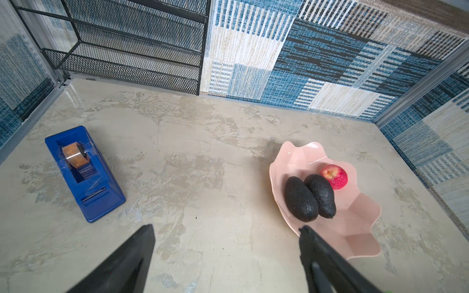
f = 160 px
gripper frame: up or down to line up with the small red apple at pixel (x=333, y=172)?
down
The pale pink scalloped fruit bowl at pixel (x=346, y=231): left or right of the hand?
right
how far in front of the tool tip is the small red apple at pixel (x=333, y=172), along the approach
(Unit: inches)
about 10.0 inches
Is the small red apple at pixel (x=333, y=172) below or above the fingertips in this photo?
above
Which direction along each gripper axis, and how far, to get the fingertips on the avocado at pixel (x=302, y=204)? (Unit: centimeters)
15.0 centimeters right; 16.7 centimeters down; 17.9 centimeters forward
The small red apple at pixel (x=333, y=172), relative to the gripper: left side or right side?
right
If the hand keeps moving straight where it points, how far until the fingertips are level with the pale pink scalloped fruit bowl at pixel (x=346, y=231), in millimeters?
about 172 millimeters
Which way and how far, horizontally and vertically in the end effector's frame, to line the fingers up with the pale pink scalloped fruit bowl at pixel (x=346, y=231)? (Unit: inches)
10.1 inches right; 9.2 inches down
